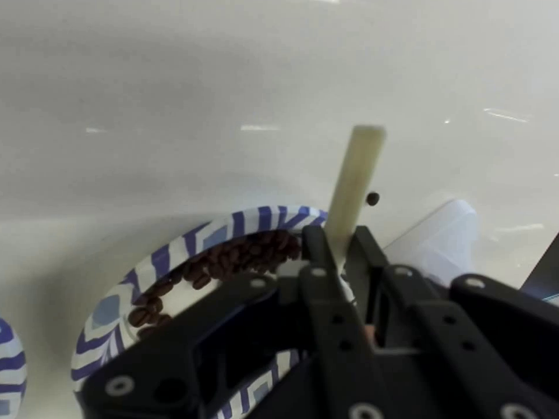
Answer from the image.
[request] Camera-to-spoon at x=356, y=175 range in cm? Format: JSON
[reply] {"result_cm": 15.1}
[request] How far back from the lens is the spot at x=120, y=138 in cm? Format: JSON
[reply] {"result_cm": 15.9}
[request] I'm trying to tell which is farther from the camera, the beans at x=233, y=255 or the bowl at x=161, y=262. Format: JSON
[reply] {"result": "beans"}
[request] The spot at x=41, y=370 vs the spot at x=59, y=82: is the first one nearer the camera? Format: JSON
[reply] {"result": false}
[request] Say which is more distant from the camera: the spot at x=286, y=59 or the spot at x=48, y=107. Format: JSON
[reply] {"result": "spot at x=286, y=59"}
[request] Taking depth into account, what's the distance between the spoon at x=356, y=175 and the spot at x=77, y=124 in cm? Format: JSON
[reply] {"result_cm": 10.0}
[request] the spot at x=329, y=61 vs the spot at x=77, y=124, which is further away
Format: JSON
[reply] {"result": "spot at x=329, y=61"}
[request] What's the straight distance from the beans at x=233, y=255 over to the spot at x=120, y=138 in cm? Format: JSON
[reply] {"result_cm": 8.2}
